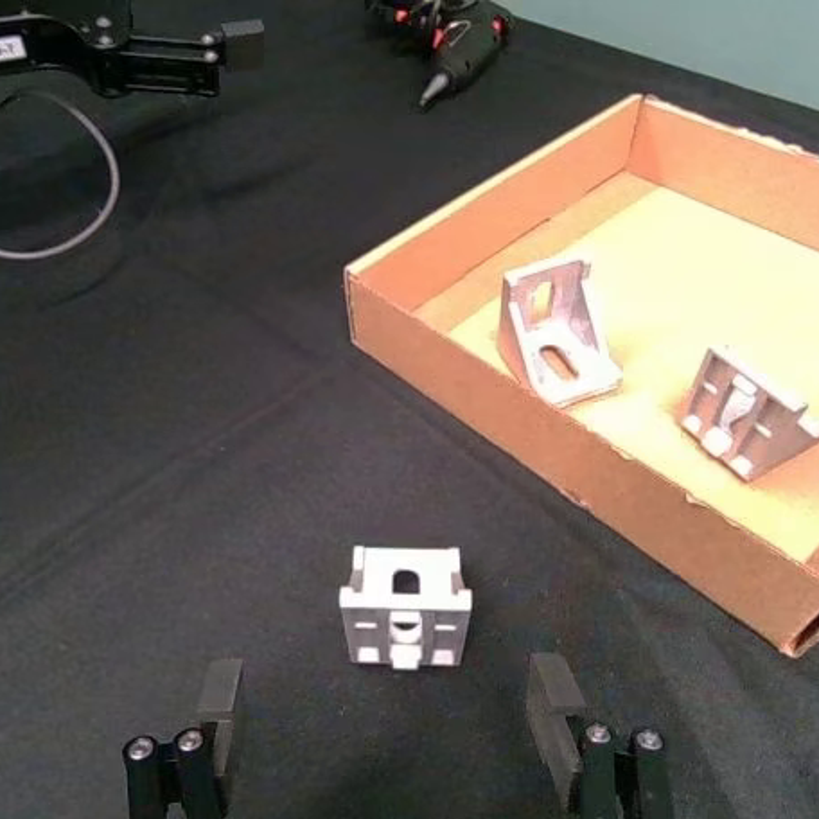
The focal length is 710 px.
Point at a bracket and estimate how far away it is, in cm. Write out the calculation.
Location: (749, 422)
Edge pixels: (696, 382), (793, 456)
Size in pixels = √((793 - 696)² + (456 - 382)²) = 122 px
True size ≈ 4.1 cm
Depth = focal length × true size / size in pixels = 710 × 4.1 / 122 = 23.9 cm
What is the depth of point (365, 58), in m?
0.500
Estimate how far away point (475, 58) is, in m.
0.456
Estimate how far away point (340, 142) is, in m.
0.427
